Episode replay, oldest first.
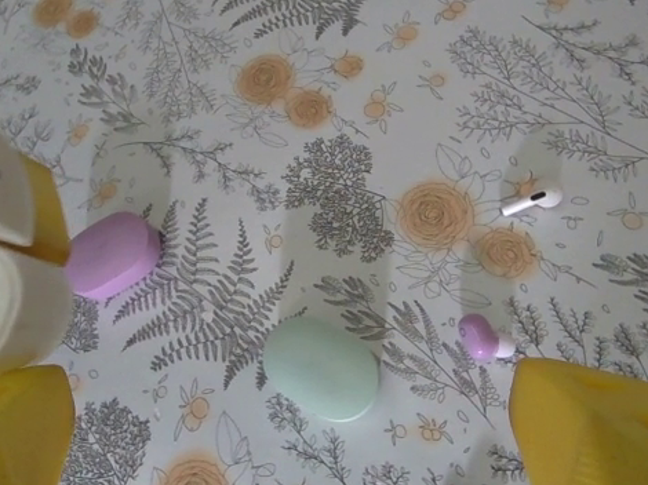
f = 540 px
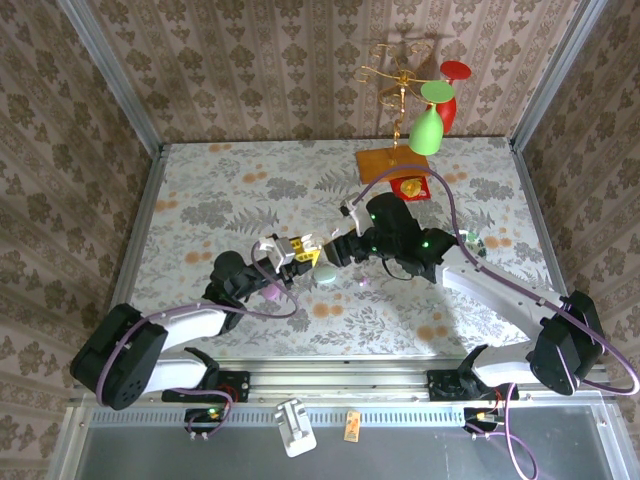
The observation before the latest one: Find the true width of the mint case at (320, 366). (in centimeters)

Approximately 5.8cm

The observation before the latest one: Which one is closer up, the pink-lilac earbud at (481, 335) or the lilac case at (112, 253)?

The pink-lilac earbud

